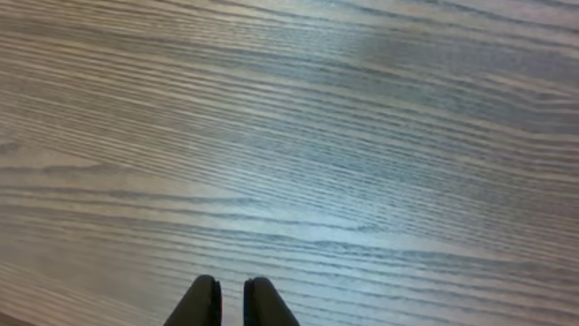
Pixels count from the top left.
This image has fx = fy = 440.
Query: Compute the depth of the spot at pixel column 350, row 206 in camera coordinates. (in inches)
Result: 10.3 in
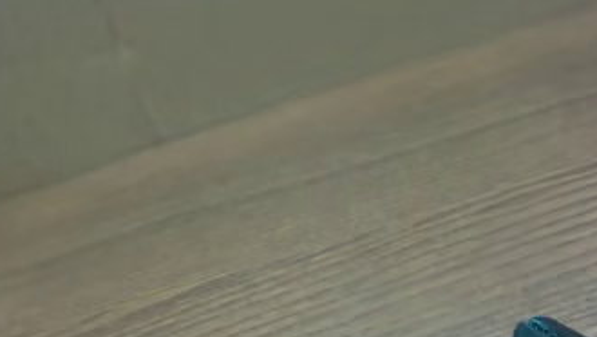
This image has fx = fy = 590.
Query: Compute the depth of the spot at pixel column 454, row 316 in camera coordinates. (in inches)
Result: 13.1 in
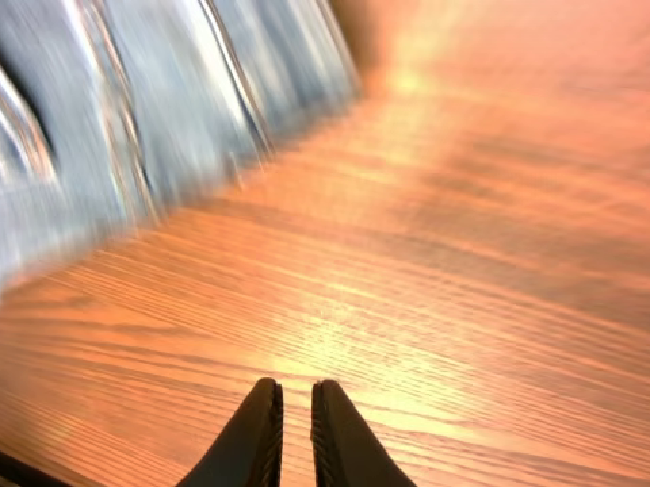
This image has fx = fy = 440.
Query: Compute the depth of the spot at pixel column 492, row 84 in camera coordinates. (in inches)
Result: 7.1 in
